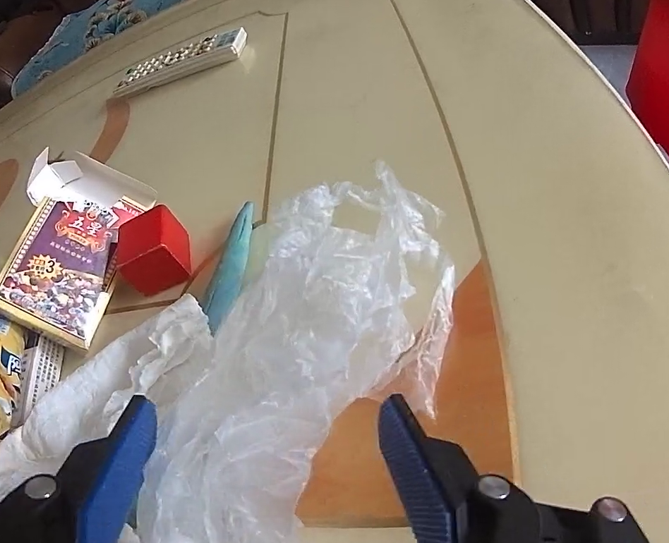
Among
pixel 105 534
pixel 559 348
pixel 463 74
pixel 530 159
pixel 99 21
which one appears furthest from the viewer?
pixel 99 21

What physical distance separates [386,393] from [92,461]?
102 millimetres

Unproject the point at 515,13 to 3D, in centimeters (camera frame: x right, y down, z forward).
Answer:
(15.1, -20.3, 27.8)

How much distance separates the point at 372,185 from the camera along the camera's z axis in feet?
0.696

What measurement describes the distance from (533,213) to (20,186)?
18.21 inches

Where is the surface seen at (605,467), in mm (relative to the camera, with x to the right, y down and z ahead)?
(95, 63, 115)

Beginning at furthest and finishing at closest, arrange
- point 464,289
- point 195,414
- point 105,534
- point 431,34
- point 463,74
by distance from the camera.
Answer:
point 431,34 > point 463,74 > point 464,289 > point 195,414 > point 105,534

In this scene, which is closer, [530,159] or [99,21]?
[530,159]

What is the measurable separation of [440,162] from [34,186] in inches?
8.54

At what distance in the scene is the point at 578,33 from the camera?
94.2 cm

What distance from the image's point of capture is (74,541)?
5.5cm

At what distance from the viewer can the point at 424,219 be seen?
19.1 centimetres

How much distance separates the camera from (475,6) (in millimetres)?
297

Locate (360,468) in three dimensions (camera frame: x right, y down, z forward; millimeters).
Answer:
(11, 68, 140)

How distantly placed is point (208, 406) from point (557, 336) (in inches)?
4.93

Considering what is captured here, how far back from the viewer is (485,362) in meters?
0.150

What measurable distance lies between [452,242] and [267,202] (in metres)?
0.100

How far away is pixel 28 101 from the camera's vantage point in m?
0.580

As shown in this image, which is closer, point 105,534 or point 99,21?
point 105,534

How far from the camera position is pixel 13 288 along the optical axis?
17.2 cm

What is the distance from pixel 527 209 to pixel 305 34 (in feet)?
0.853

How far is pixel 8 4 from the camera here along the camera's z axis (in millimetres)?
1082

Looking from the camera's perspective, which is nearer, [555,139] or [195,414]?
[195,414]
